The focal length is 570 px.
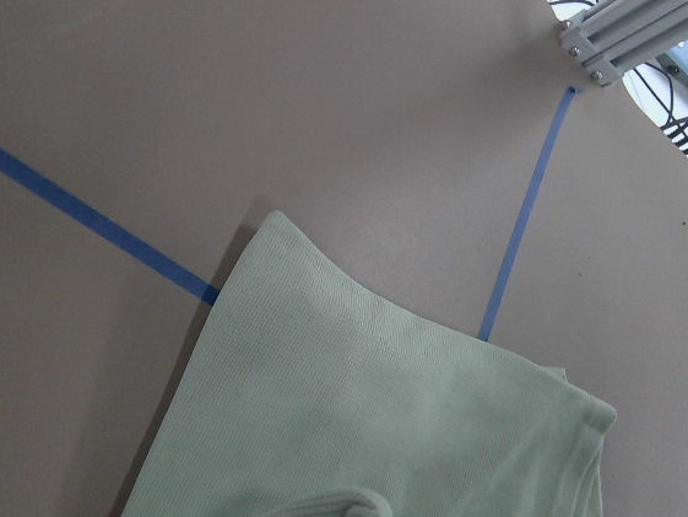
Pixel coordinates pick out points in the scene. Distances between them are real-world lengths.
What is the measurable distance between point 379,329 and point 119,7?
25.0 cm

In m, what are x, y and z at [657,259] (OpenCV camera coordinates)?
(0.297, 0.001, 0.543)

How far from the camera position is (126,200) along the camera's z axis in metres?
0.311

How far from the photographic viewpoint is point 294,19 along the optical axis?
0.392 m

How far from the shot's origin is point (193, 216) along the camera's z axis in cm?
32.8

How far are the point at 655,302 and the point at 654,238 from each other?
6.3cm

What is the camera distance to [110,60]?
12.71 inches

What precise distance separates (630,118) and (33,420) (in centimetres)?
56.9

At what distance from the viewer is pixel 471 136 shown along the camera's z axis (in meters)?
0.453

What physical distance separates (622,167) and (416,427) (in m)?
0.342

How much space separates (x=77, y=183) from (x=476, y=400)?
0.947ft

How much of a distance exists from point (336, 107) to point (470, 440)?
24.5 cm

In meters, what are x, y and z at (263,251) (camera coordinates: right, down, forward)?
(-0.048, -0.004, 0.341)

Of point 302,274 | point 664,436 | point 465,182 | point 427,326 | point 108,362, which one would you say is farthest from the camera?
point 664,436

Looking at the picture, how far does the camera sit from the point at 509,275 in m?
0.441

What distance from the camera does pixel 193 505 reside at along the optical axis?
29.5 centimetres

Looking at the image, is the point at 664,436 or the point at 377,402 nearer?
the point at 377,402

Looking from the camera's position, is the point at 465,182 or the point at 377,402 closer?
the point at 377,402

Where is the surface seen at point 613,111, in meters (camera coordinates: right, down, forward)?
(0.262, -0.143, 0.557)

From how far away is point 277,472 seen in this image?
0.320 meters

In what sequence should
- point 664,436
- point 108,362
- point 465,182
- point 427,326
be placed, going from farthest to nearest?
point 664,436, point 465,182, point 427,326, point 108,362

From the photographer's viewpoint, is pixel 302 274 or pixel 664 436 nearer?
pixel 302 274

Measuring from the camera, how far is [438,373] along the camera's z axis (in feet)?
1.269
